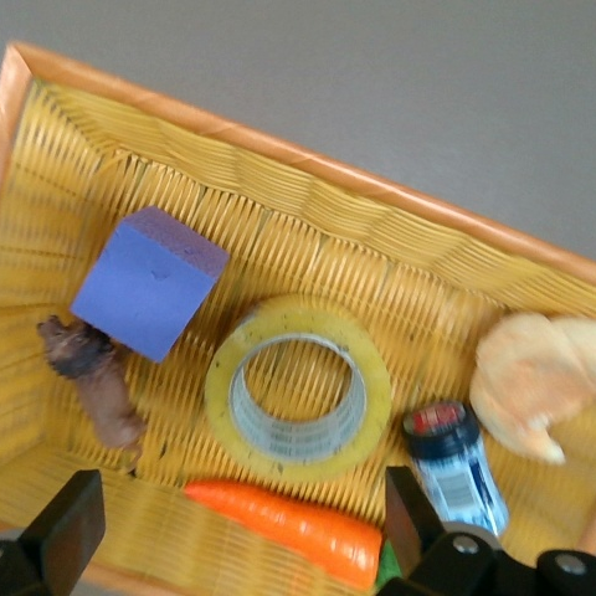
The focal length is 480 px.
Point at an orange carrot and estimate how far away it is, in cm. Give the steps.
Position in the image: (330, 539)
Edges: (211, 480), (376, 563)
Size in the image = sqrt((376 - 211)**2 + (563 - 480)**2) = 185 px
Physical size ~ 12.5 cm
Distance from the camera = focal length * physical size / size in the image = 480 * 12.5 / 185 = 32.4 cm
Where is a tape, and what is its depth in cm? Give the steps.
Position in the image: (306, 450)
Edges: (237, 327), (361, 461)
Size in the image = sqrt((361 - 237)**2 + (461 - 327)**2) = 183 px
Physical size ~ 11.2 cm
Distance from the camera = focal length * physical size / size in the image = 480 * 11.2 / 183 = 29.4 cm
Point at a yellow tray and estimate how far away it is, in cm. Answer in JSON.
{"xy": [85, 148], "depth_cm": 28.8}
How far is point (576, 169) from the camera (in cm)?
30.3
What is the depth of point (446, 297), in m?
0.32
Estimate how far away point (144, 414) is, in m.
0.34
